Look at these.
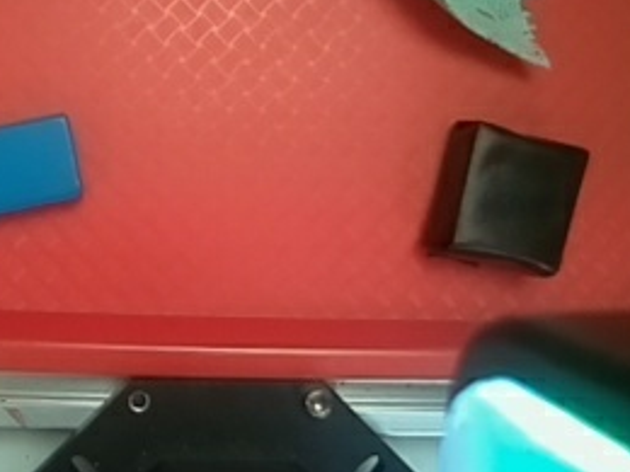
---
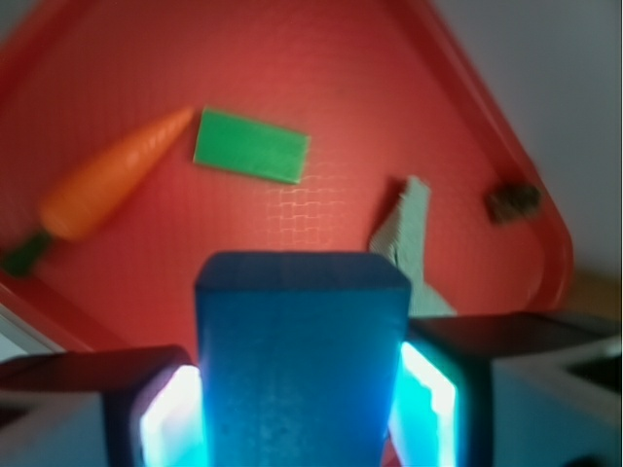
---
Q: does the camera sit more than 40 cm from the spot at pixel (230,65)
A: No
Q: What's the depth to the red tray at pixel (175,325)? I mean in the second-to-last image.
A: Roughly 26.6 cm from the viewpoint.
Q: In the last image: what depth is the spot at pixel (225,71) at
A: About 16.4 cm from the camera.
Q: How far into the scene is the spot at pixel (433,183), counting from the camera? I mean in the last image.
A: 20.8 cm from the camera.
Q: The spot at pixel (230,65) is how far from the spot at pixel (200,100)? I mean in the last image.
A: Around 2.4 cm.
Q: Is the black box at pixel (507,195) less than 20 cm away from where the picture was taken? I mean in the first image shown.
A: No
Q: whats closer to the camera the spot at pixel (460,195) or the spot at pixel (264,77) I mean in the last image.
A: The spot at pixel (264,77) is nearer the lens.
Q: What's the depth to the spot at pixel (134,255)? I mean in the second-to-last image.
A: I'd estimate 26.7 cm.
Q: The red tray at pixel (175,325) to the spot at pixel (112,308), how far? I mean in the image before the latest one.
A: I'd say 2.2 cm.
